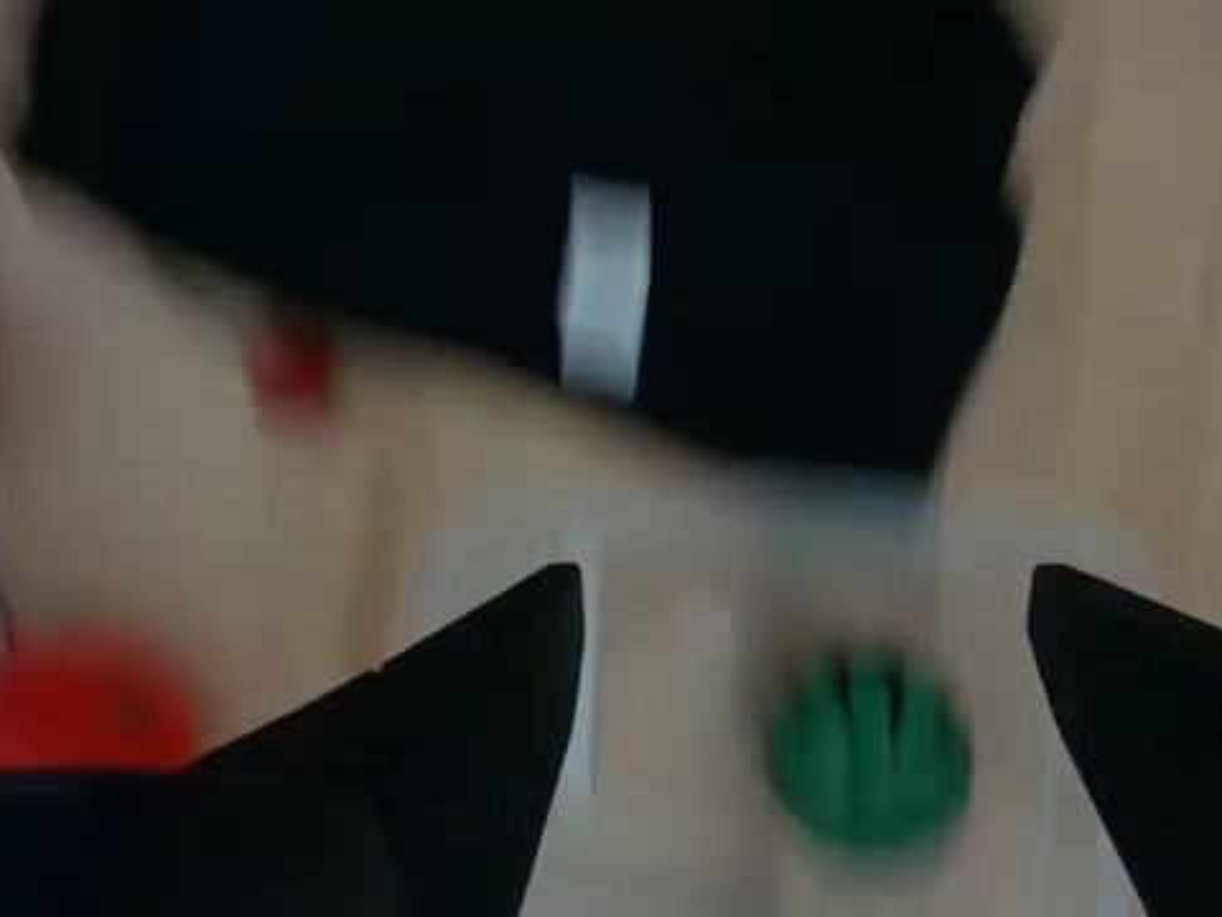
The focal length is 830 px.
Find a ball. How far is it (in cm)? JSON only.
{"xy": [866, 747], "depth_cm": 21.9}
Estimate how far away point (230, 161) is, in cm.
24.3
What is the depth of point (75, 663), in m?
0.230
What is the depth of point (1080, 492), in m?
0.295
